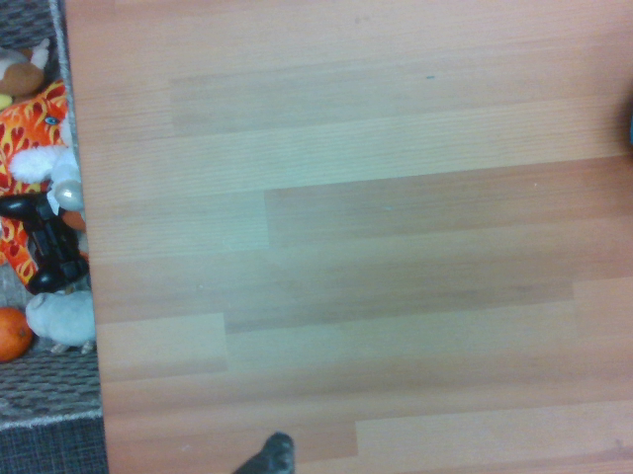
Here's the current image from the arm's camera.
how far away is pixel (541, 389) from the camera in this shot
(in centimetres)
40.6 cm.
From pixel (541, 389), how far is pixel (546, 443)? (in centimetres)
3.6 cm.
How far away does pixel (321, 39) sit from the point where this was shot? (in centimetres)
41.2 cm.
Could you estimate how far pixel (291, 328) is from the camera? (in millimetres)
407 mm.
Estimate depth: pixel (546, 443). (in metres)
0.405 m.
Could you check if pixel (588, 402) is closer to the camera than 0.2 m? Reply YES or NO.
NO.
